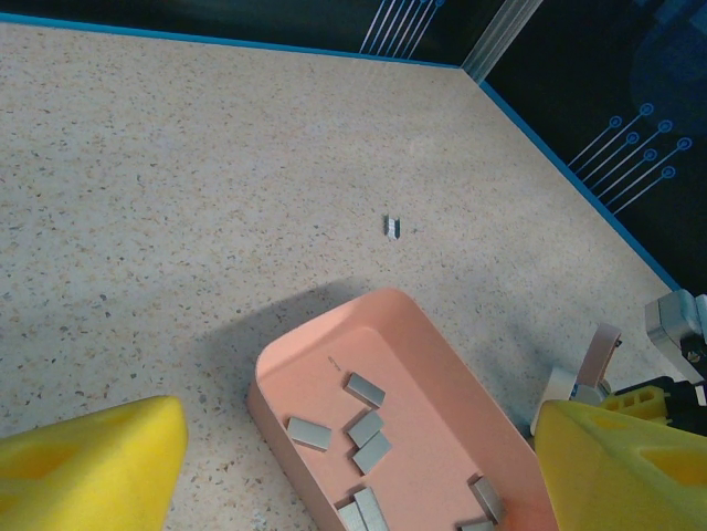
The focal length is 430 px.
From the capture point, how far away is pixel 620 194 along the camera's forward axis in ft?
2.261

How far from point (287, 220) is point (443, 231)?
0.172 metres

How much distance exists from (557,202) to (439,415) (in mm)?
430

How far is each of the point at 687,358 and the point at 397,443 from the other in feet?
0.563

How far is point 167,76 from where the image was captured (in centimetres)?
39.3

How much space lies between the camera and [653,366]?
47.3 centimetres

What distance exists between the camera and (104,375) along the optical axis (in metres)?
0.227

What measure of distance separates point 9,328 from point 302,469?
16.8cm

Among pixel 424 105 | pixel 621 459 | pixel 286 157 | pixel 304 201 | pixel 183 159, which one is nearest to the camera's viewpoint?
pixel 621 459

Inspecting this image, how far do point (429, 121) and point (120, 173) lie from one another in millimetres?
405

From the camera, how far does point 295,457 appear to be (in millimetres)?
212

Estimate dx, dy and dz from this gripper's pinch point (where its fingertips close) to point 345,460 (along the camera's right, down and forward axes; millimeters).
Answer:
(-6, 83, 163)

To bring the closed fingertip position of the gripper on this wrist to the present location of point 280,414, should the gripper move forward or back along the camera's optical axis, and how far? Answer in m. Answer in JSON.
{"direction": "forward", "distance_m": 0.162}

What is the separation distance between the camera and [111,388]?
0.225 metres

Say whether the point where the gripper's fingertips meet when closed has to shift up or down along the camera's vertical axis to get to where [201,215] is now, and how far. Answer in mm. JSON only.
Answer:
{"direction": "up", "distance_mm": 71}

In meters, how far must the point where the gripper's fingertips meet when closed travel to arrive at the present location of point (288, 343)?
0.167

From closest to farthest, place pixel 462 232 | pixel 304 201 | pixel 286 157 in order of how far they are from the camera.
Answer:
1. pixel 304 201
2. pixel 286 157
3. pixel 462 232

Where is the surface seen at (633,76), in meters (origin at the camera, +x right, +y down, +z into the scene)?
(0.422, -0.283, 0.640)

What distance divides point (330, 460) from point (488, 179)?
424mm

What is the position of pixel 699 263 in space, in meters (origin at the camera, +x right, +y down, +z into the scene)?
(0.515, -0.002, 0.632)

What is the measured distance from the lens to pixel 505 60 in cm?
77.6

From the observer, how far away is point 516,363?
376mm

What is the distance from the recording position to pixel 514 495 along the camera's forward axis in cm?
28.0

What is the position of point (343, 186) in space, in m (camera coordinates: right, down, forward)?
(-0.010, -0.075, 0.413)

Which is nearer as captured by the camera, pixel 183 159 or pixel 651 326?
pixel 651 326

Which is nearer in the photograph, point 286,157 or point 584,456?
point 584,456

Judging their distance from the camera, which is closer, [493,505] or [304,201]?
[493,505]
